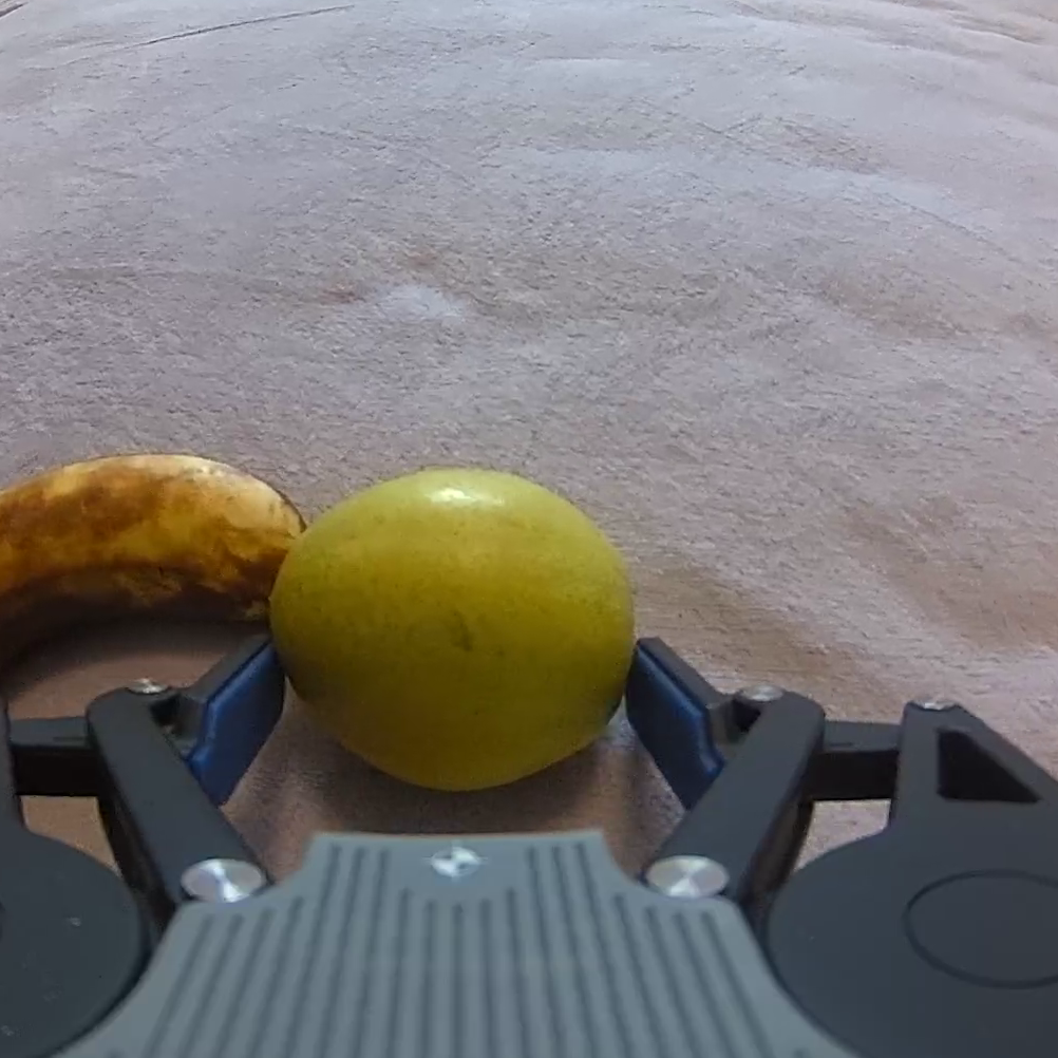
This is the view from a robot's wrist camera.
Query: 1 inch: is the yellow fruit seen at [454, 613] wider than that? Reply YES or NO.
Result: YES.
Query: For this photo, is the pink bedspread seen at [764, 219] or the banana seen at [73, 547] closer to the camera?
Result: The banana.
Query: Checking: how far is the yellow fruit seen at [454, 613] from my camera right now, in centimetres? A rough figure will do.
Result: Around 11 centimetres.
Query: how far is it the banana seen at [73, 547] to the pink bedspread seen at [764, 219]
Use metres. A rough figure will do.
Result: Around 0.25 metres.
